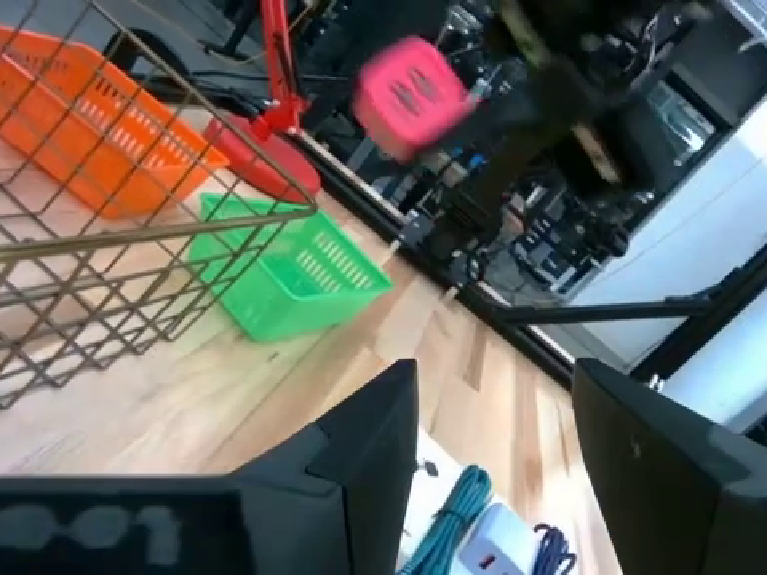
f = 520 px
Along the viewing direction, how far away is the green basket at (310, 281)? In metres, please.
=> 0.496 m or so.
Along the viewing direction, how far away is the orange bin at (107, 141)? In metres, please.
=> 0.339 m or so.
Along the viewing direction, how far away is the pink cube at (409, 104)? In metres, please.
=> 0.201 m or so.
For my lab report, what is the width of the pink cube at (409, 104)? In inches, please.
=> 1.6 in, roughly.
